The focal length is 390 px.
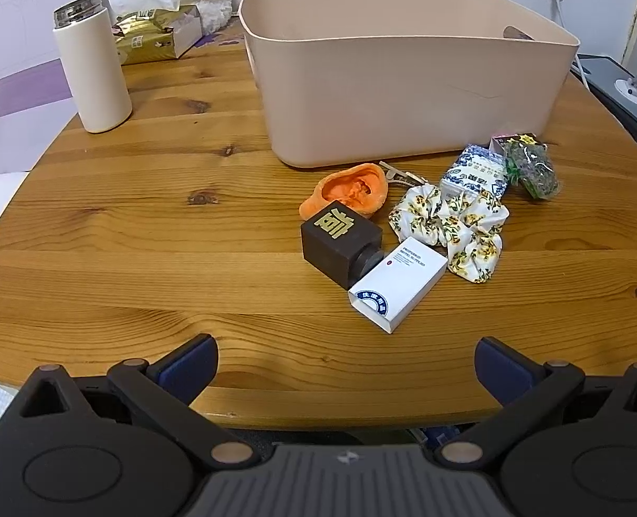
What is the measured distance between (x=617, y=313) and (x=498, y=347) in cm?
17.7

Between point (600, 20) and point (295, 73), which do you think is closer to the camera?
point (295, 73)

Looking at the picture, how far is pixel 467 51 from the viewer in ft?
0.767

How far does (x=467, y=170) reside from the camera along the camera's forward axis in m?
0.279

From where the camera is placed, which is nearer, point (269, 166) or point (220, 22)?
point (269, 166)

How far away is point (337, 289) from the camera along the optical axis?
0.797 feet

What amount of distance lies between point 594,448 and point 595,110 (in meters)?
0.533

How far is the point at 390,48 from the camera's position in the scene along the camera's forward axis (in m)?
0.226

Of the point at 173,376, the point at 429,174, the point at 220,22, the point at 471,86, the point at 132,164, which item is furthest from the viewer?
the point at 220,22

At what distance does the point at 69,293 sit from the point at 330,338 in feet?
0.630

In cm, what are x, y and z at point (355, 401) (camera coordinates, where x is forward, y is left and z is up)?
(19.7, -1.9, -7.5)

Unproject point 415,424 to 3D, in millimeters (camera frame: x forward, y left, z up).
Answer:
(190, -50, -88)

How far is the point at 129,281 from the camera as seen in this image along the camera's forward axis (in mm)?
252

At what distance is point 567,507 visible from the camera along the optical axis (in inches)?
1.58

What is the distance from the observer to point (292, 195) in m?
0.300

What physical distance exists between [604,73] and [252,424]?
854 millimetres

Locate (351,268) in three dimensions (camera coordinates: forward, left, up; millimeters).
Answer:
(225, -19, -6)

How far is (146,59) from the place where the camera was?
0.503 m

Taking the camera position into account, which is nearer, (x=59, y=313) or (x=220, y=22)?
(x=59, y=313)

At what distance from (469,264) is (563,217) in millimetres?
116

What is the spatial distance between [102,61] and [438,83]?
332mm

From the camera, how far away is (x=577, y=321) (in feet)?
0.709

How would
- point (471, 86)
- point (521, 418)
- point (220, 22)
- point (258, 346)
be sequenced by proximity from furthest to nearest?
point (220, 22) → point (471, 86) → point (258, 346) → point (521, 418)
